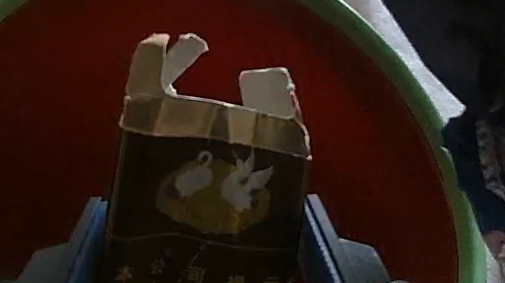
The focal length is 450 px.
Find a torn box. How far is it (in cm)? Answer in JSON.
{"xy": [198, 267], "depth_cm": 9.7}
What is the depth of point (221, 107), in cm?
10.3
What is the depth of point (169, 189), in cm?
9.8
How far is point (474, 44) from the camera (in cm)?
10.0
